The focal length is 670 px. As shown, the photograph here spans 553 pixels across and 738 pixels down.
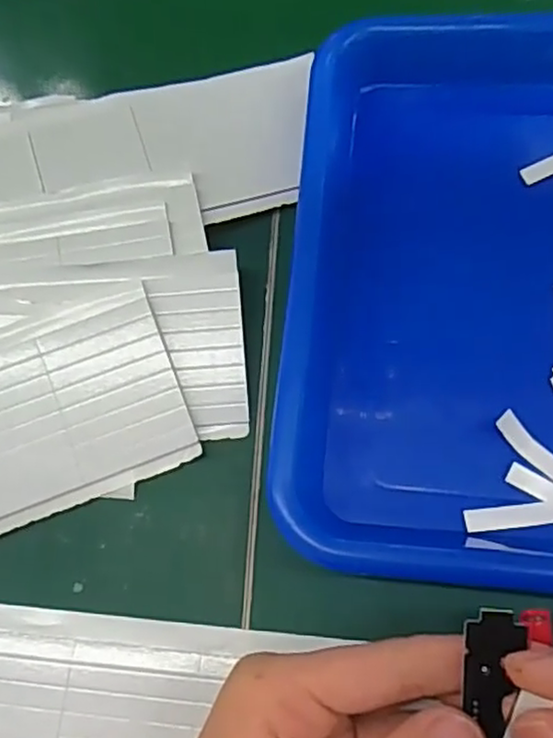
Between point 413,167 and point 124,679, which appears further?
point 413,167

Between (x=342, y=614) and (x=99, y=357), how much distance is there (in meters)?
0.14

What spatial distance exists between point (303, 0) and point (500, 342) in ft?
3.37

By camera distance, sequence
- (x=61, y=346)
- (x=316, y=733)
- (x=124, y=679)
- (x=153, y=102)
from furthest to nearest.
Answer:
(x=153, y=102) > (x=61, y=346) > (x=124, y=679) > (x=316, y=733)

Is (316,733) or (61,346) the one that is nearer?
(316,733)

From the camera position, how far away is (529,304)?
10.92 inches

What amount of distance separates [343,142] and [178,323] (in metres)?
0.11

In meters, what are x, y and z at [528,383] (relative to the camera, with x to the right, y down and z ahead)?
(0.101, 0.006, 0.270)

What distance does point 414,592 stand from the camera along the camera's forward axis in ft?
0.86

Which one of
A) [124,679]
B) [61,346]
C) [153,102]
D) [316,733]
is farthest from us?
[153,102]

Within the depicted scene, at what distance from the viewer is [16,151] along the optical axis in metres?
0.31

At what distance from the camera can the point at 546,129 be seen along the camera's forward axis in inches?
12.27

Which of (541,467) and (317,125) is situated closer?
(541,467)

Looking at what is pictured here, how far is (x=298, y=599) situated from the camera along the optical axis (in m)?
0.26

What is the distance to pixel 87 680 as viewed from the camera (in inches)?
9.82

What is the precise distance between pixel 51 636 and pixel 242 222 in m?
0.19

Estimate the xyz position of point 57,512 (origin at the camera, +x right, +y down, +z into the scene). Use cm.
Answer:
(-8.9, 5.8, 27.0)

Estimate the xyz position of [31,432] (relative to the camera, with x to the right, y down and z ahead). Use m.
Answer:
(-0.100, 0.026, 0.272)

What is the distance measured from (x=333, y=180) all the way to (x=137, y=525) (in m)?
0.17

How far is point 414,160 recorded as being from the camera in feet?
1.00

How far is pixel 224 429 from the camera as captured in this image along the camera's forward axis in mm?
276

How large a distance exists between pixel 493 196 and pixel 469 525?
0.480 feet

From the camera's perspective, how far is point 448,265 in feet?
0.94
